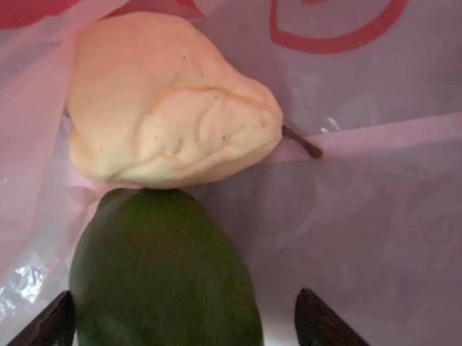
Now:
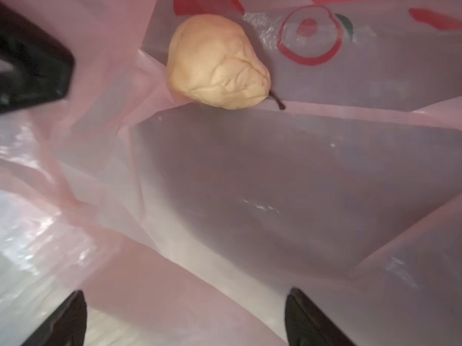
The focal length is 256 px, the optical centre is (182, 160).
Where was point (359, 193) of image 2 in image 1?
out of view
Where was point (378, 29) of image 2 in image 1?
out of view
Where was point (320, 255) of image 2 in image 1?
out of view
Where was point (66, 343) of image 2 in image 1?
on the gripper
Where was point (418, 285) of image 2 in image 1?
out of view
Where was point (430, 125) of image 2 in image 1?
out of view
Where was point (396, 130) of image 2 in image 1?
out of view
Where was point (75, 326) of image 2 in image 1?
on the gripper
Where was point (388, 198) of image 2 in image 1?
out of view
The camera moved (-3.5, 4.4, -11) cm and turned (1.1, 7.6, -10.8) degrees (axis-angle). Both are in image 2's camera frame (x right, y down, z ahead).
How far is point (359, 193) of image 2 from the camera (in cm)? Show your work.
Match in image 1: out of view, so can't triangulate
Depth by eye ≈ 20.5 cm
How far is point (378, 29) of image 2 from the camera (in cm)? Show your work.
Match in image 1: out of view, so can't triangulate
Depth by eye ≈ 21.1 cm
